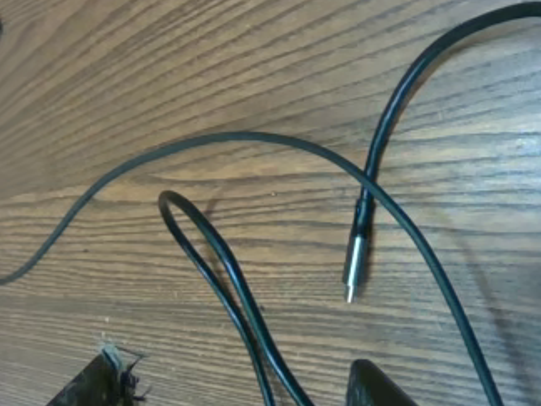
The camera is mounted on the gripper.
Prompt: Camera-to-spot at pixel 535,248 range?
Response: Approximately 197 mm.

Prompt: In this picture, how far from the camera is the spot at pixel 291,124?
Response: Approximately 251 mm.

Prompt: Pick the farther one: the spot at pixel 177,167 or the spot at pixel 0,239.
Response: The spot at pixel 0,239.

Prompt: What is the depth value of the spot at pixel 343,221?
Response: Approximately 240 mm.

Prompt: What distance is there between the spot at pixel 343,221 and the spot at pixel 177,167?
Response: Approximately 102 mm.

